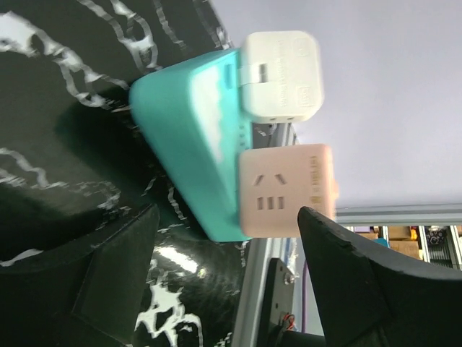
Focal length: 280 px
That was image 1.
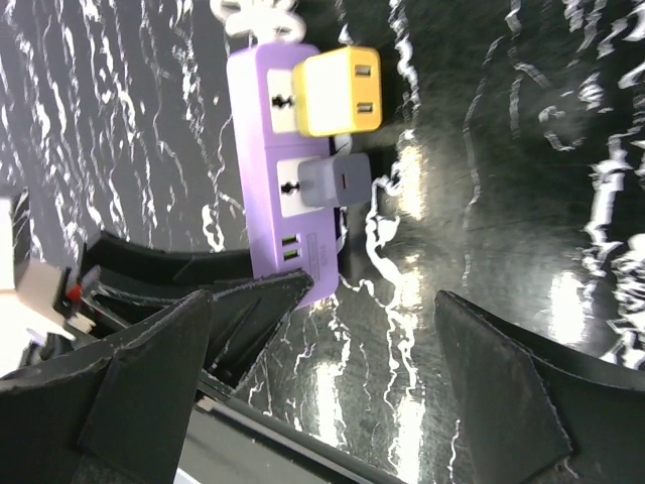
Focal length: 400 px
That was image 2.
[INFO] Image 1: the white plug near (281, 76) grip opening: 5.8 cm
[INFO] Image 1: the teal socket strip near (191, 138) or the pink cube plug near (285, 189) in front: the teal socket strip
